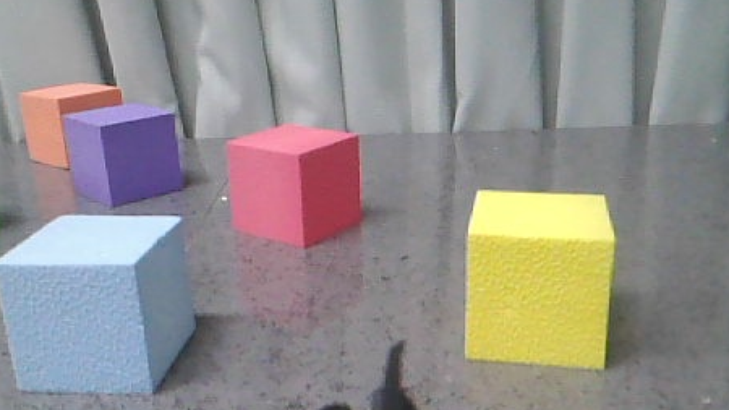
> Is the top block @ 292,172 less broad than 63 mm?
No.
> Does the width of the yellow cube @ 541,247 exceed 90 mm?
No.
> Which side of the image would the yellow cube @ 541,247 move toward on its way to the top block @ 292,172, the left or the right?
left
